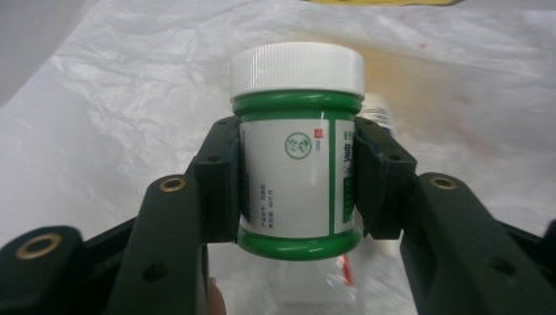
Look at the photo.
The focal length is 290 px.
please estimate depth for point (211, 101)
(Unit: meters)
0.18 m
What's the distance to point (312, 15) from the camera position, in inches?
9 in
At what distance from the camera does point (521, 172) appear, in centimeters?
16 cm
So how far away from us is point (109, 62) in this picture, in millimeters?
197 mm
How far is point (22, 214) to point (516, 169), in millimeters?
266 mm
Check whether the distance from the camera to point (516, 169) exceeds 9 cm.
yes
